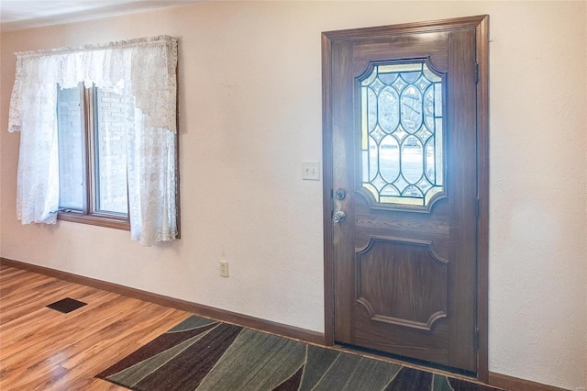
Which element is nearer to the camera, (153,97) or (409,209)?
(409,209)

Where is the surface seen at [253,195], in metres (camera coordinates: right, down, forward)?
(-0.27, 0.00, 3.00)

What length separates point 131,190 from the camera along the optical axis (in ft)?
11.0

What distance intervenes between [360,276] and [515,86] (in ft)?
4.32

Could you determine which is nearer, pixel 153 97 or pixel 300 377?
pixel 300 377

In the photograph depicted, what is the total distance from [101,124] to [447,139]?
2.78m

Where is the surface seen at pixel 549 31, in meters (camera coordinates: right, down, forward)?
(1.21, -0.77, 2.12)

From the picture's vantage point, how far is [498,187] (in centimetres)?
230

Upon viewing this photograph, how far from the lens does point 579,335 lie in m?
2.20

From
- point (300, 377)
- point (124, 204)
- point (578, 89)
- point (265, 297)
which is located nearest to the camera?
point (578, 89)

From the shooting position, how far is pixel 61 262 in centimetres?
405

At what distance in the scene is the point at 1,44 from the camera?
4.16 metres

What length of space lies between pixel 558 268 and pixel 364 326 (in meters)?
1.09

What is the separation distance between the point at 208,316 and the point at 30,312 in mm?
1343

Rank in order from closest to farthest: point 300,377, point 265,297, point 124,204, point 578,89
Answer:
point 578,89 < point 300,377 < point 265,297 < point 124,204

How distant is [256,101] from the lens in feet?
9.55

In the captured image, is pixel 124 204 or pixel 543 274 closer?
pixel 543 274

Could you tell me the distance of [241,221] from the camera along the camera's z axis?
10.1 ft

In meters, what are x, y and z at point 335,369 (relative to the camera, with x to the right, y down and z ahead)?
(0.24, 0.98, 2.55)

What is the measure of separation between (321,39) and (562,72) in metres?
1.26

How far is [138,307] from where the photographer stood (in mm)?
3447

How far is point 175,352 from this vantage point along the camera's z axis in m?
2.74

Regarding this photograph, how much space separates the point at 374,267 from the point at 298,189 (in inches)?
26.2
